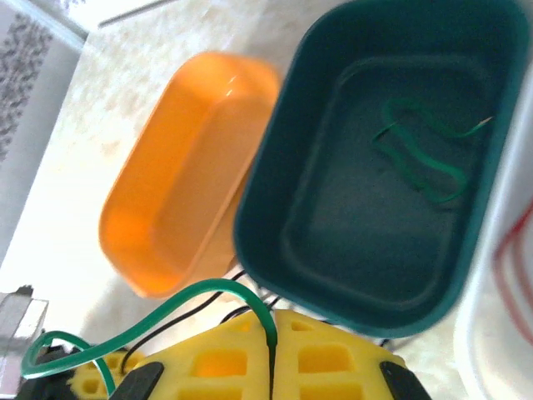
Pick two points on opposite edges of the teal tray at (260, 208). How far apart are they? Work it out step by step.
True size: about 16.3 cm
Opposite edges: (270, 120), (492, 182)
Apparent size = sqrt((492 - 270)^2 + (182 - 120)^2) = 230 px
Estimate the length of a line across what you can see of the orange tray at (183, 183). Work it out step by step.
True size: about 25.0 cm
Opposite edges: (149, 296), (217, 52)
Apparent size = sqrt((217 - 149)^2 + (296 - 52)^2) = 253 px
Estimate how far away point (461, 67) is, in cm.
26.7
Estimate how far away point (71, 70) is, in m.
0.73
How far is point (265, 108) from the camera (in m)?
0.36
